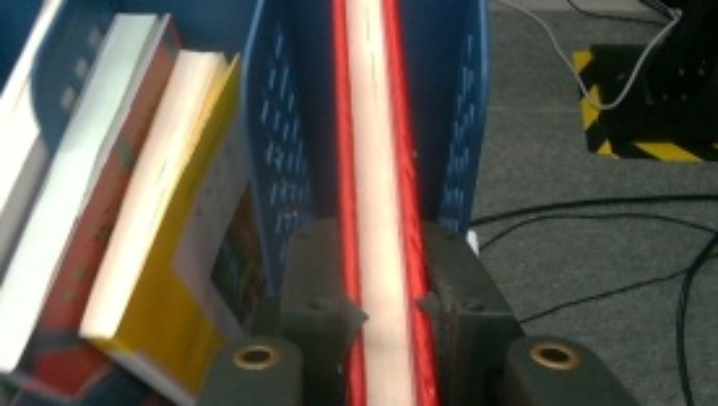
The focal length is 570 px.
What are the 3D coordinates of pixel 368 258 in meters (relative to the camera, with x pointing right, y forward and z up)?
(0.001, 0.089, -0.009)

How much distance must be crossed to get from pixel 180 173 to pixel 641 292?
1.110m

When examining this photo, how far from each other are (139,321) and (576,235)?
1124 millimetres

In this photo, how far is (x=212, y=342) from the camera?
29.1 centimetres

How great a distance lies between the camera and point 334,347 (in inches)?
3.01

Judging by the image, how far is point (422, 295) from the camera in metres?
0.085

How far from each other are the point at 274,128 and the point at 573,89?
1320 mm

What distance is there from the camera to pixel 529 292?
1138 mm

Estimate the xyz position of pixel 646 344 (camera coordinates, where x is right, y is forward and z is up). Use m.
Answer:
(0.532, 1.077, -0.265)

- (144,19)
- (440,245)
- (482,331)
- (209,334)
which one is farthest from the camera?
(209,334)

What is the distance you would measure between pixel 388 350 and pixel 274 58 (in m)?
0.179

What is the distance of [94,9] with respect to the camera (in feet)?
0.796

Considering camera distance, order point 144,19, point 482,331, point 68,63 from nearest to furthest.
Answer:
point 482,331
point 68,63
point 144,19

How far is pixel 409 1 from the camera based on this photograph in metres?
0.258

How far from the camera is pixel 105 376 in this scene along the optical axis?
22.4 centimetres

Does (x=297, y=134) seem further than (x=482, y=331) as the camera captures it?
Yes

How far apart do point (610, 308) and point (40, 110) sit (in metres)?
1.117

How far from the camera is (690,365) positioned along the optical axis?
105.6 centimetres

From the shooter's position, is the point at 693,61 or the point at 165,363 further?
the point at 693,61

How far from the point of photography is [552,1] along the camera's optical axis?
158.5cm

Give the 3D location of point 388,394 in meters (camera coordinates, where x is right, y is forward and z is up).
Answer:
(0.004, 0.078, -0.027)

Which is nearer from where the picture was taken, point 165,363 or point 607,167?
point 165,363

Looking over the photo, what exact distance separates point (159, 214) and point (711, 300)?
1.189 metres
